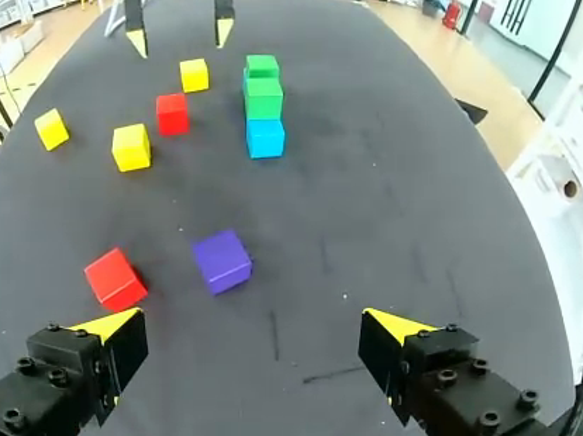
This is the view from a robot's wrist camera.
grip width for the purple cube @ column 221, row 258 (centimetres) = 3.1
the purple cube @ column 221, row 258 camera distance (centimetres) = 18.8
